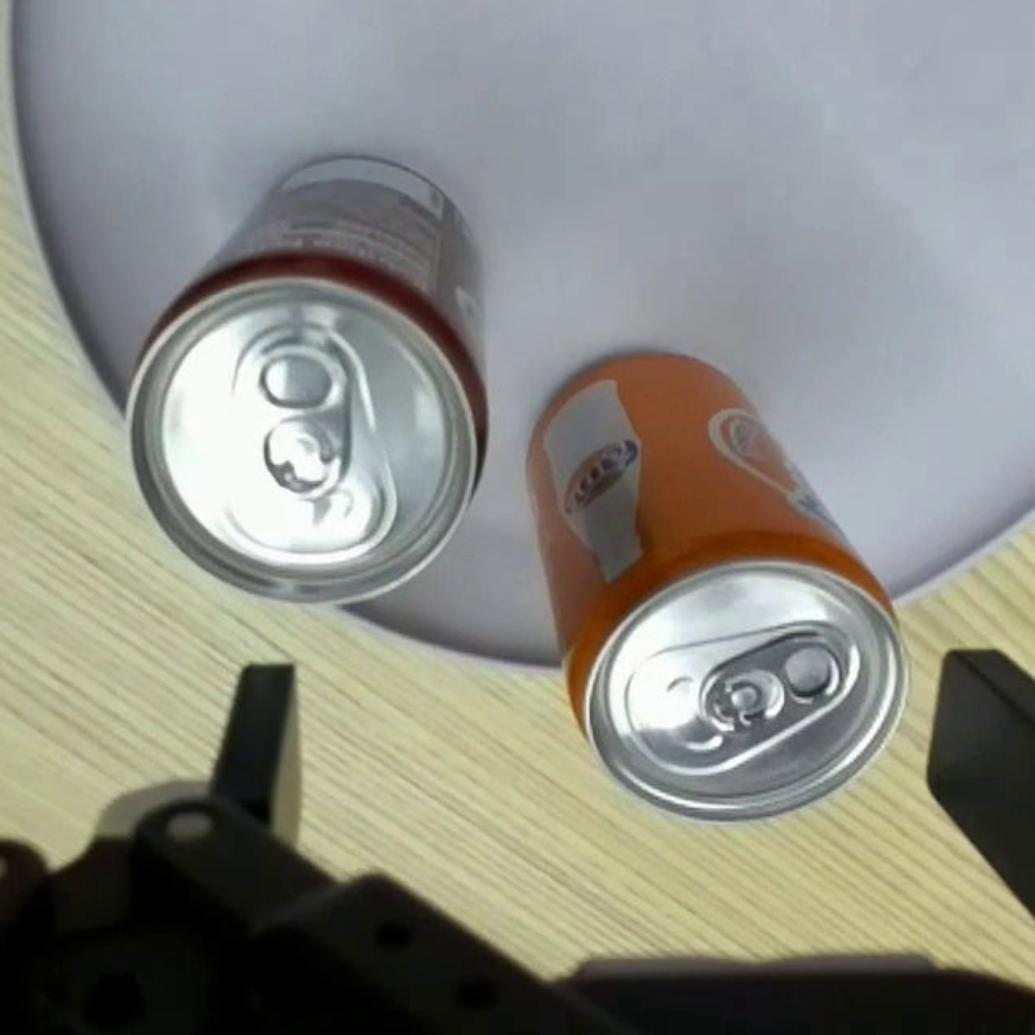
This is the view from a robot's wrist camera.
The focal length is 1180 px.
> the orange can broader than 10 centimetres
No.
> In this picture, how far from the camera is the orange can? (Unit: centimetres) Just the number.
21.7
